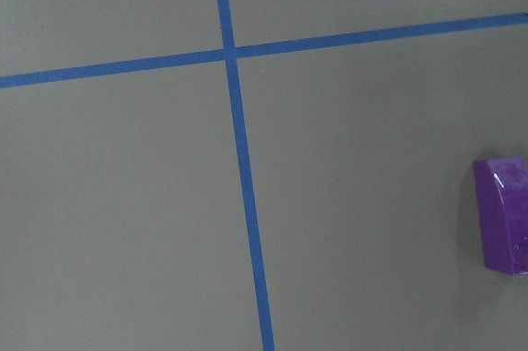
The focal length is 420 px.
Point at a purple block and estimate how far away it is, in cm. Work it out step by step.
Pixel: (502, 227)
Endpoints: (500, 158), (500, 272)
Apparent size = 272 − 158 = 114 px
Real size ≈ 9.5 cm
Distance from the camera = focal length × real size ÷ apparent size = 420 × 9.5 ÷ 114 = 35.0 cm
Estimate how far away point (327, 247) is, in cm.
36.9
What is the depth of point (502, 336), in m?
0.37
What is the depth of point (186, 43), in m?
0.37
